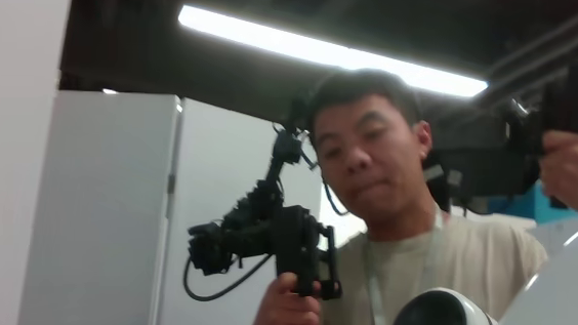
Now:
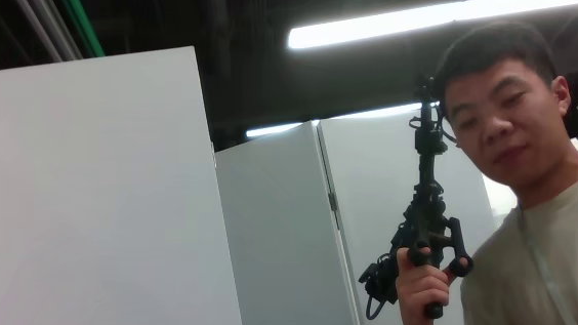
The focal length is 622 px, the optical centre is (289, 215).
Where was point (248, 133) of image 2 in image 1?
[106, 91]
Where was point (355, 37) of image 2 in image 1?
[245, 40]
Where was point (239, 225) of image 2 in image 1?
[62, 174]
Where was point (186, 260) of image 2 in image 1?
out of view
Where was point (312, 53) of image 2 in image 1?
[199, 37]
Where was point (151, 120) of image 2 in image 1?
out of view
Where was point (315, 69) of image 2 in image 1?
[197, 55]
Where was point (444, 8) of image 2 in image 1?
[334, 48]
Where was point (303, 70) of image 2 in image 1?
[185, 52]
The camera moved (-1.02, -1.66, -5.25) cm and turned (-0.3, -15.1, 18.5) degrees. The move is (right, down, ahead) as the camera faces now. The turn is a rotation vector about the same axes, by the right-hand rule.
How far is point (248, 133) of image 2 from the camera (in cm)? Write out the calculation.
Same point in image 1: (106, 91)
Lens distortion: small
With the camera's turn undone = (106, 91) rotated by (0.3, 15.1, -18.5) degrees = (244, 130)
Disparity in x = 244 − 248 = -4 px, too small to triangulate
Depth ≈ 521.1 cm
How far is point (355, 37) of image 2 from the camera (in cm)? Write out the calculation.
Same point in image 1: (245, 40)
Lens distortion: small
With the camera's turn undone = (245, 40) rotated by (0.3, 15.1, -18.5) degrees = (353, 32)
Disparity in y = 32 − 37 = -5 px, too small to triangulate
Depth ≈ 412.3 cm
